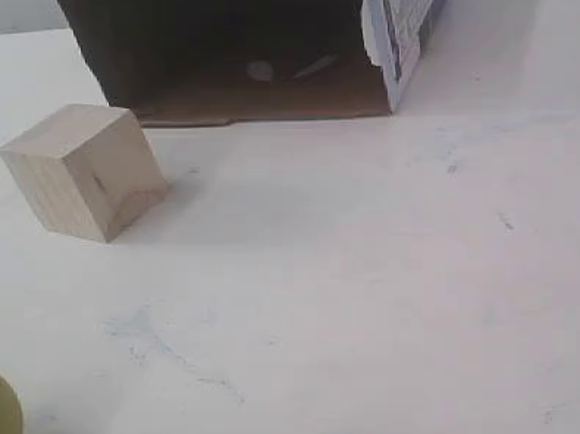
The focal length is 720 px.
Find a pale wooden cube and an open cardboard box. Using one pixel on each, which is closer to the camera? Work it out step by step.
Pale wooden cube: at (82, 170), depth ≈ 43.6 cm
Open cardboard box: at (240, 44), depth ≈ 67.2 cm
Depths: 43.6 < 67.2
Closer to the camera: pale wooden cube
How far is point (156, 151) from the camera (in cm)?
53.6
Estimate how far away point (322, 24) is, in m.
0.684
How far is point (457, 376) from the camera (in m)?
0.323
